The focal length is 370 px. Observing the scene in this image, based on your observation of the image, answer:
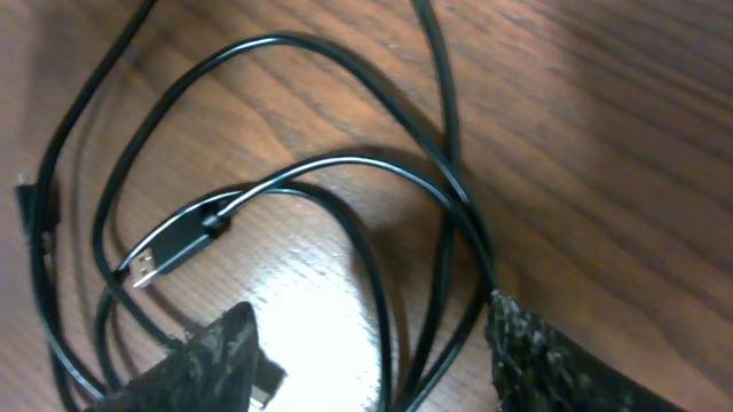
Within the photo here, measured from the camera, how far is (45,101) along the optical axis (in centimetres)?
16.6

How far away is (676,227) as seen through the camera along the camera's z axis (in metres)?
0.12

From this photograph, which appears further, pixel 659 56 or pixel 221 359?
pixel 659 56

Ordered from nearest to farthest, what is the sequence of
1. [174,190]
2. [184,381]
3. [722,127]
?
1. [184,381]
2. [722,127]
3. [174,190]

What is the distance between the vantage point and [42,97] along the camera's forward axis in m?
0.17

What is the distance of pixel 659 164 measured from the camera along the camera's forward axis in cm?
11.9

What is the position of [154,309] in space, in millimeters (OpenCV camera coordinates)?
(-85, 43, 151)

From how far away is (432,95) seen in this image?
0.13 m

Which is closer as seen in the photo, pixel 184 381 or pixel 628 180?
pixel 184 381

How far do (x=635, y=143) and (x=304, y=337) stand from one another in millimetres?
132

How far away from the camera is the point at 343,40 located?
5.57 inches

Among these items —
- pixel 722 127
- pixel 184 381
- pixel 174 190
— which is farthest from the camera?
pixel 174 190

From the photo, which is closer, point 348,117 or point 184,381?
point 184,381

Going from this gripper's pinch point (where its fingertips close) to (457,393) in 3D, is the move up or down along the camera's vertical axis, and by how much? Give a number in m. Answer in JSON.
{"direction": "down", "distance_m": 0.030}

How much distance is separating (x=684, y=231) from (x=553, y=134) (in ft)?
0.16

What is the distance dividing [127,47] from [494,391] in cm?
20.0

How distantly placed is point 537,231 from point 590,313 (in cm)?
3.1

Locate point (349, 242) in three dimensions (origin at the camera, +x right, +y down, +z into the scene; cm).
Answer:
(-0.5, 1.4, 13.7)

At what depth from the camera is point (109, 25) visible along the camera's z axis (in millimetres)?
162

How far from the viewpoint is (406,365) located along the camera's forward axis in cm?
13.1

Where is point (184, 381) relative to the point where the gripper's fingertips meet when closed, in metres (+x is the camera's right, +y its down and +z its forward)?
(-0.033, -0.002, -0.026)

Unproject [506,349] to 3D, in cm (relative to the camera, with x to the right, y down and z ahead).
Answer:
(3.2, 3.2, 8.1)

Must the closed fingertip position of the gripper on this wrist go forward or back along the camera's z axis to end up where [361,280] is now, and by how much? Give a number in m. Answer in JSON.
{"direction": "forward", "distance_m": 0.040}

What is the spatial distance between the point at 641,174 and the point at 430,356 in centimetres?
9.3

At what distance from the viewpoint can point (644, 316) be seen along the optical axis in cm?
11.7

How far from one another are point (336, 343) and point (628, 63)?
139 mm

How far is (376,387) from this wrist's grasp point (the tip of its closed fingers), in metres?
0.05
